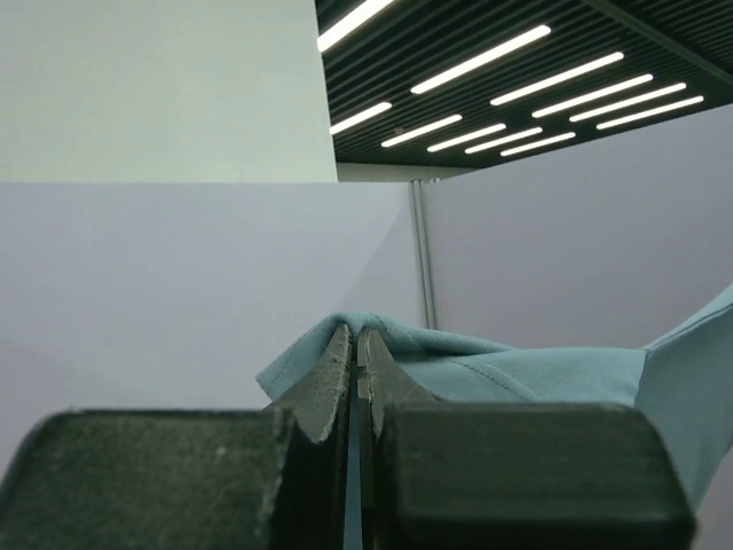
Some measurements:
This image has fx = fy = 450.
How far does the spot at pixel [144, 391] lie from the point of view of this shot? 79.9 centimeters
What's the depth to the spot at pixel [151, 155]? 92.0 centimeters
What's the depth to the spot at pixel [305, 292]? 102.2 centimeters
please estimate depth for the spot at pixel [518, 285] 108.5 centimeters
